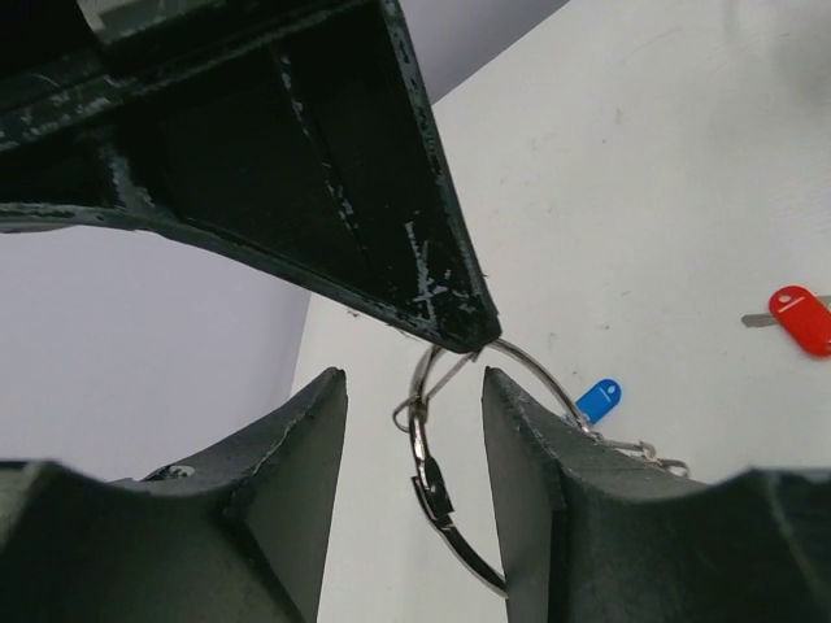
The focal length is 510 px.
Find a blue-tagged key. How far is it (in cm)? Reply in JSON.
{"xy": [601, 399], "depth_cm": 36.4}
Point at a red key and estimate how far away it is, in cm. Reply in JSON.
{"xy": [800, 312], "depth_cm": 28.7}
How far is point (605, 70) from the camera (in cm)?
47.9
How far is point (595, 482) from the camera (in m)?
0.069
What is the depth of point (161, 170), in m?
0.104
